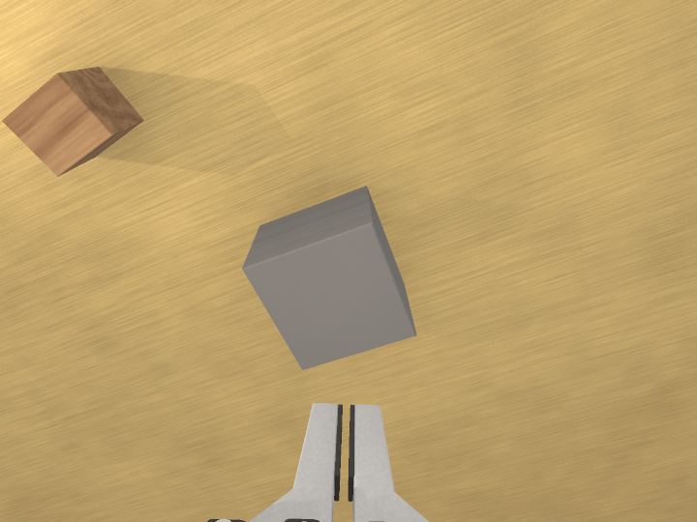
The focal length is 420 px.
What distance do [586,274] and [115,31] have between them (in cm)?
23.0

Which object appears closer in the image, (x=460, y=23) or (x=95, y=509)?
(x=460, y=23)

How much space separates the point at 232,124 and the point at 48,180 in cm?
8.6

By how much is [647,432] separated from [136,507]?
34.9 cm

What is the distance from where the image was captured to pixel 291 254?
155 mm

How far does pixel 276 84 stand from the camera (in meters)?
0.164

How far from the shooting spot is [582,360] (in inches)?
9.29

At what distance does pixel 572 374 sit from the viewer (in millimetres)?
241

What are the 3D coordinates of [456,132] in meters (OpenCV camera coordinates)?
(0.045, -0.053, 0.174)

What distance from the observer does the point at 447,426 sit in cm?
26.1

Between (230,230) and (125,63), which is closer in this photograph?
(125,63)

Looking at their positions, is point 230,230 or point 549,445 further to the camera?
point 549,445

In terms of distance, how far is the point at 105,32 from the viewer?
15.4 cm

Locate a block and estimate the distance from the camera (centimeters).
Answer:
[330,280], 16.0 centimeters

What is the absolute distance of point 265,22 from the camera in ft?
0.503

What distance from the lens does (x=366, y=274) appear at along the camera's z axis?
159 mm

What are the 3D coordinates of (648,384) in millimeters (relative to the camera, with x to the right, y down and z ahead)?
(176, 72, 246)

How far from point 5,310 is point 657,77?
31.6cm
